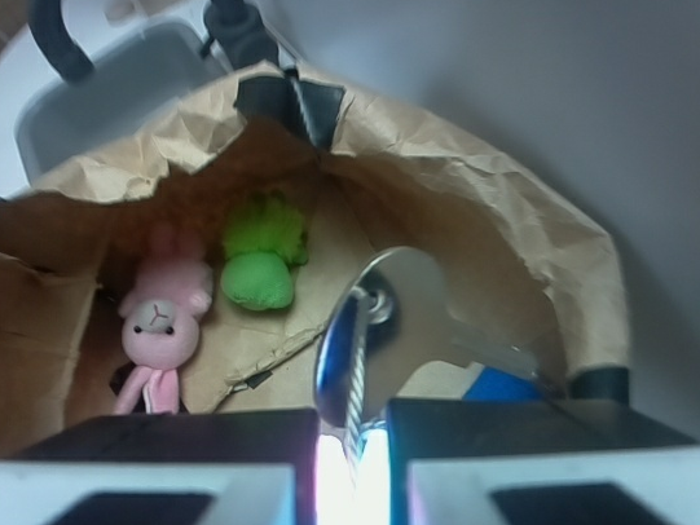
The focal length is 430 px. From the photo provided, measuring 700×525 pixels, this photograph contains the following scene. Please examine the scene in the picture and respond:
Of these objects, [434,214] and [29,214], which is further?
[434,214]

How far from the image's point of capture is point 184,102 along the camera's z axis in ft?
0.521

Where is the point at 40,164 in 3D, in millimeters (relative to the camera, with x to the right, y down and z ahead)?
(-247, -79, 326)

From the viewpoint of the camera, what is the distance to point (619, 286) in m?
0.127

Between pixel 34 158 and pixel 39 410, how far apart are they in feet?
0.860

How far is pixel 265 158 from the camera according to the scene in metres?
0.235

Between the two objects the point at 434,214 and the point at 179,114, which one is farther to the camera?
the point at 434,214

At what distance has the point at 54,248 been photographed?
0.167 m

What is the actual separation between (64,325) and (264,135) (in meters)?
0.128

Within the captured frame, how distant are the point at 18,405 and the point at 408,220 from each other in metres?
0.196

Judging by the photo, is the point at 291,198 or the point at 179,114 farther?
the point at 291,198

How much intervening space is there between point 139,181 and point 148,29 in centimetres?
28.2

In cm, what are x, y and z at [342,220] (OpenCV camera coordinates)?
(-0.4, -2.5, 25.1)

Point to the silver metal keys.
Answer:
[356, 345]

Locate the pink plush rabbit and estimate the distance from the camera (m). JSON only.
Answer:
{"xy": [162, 321], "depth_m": 0.202}

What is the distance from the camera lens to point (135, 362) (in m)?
0.222

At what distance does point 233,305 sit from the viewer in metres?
0.241

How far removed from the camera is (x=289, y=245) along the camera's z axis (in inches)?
8.95

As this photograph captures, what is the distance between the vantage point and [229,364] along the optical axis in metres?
0.226
